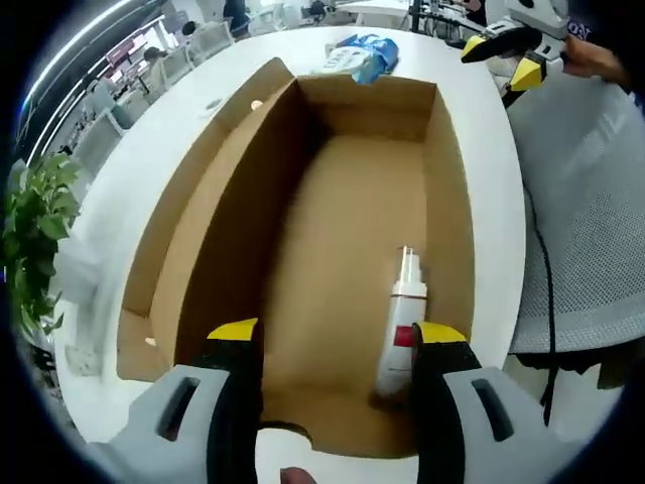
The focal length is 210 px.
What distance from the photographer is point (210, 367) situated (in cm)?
5.9

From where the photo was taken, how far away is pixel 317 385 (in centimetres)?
14.9

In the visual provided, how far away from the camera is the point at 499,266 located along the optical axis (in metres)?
0.17

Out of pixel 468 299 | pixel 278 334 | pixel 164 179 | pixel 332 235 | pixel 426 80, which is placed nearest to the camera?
pixel 468 299

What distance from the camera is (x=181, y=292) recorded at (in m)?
0.11

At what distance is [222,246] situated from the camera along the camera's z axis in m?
0.14

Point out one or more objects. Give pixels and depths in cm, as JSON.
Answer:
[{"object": "open shoe box", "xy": [207, 228], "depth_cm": 12.1}, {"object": "white spray bottle", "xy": [401, 329], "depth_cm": 13.6}]

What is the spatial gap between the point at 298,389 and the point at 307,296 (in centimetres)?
8.7

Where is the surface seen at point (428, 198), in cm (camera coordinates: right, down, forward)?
(9.7, -3.6, 19.7)

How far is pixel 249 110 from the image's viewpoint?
0.752 feet

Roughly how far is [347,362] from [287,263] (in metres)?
0.10

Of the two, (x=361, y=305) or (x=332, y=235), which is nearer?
(x=361, y=305)

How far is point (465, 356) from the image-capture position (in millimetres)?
67

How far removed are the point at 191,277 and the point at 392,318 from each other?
13.8 centimetres

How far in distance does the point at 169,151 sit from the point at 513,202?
0.59 metres

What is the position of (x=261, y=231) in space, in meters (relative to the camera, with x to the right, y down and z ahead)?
(-0.062, -0.003, 0.182)

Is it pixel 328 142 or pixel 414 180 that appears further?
pixel 328 142

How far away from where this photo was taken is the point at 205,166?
24.9cm
